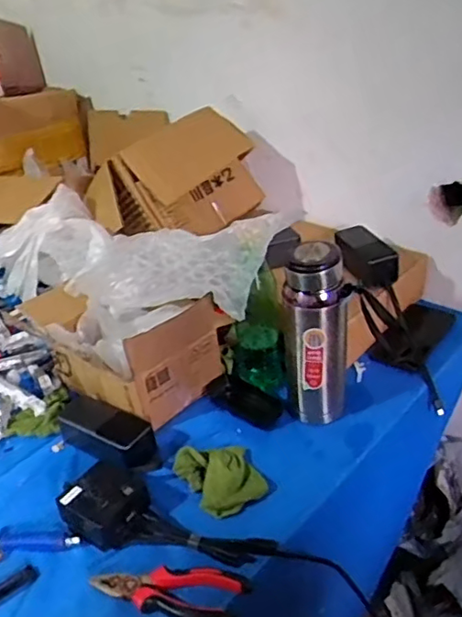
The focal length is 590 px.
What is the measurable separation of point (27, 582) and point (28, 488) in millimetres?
136

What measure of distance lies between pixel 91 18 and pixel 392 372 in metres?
0.97

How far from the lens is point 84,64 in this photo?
135.7 cm

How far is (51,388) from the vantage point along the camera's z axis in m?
0.86

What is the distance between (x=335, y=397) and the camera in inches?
30.80

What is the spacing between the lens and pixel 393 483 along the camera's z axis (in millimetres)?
1024

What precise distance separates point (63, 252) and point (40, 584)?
496 mm

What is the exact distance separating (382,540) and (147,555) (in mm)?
542

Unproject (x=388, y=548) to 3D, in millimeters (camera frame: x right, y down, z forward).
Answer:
(281, 428, 1011)

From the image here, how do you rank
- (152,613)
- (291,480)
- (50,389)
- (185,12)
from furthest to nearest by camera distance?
(185,12), (50,389), (291,480), (152,613)

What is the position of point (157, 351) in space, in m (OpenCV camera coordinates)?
(-0.092, 0.054, 0.737)

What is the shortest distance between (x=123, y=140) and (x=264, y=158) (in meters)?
0.39

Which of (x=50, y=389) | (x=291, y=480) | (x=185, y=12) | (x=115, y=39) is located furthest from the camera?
(x=115, y=39)

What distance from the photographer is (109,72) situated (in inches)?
51.60

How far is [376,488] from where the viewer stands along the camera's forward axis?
1014 millimetres

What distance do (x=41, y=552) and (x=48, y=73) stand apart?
3.853ft

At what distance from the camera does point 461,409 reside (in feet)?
3.34

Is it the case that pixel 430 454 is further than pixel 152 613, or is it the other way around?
pixel 430 454

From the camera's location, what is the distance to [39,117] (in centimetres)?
134.8

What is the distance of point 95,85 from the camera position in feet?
4.47

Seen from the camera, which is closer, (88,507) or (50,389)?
(88,507)

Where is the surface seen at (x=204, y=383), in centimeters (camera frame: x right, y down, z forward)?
(-3.6, 10.6, 82.4)

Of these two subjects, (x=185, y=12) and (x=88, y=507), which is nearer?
(x=88, y=507)
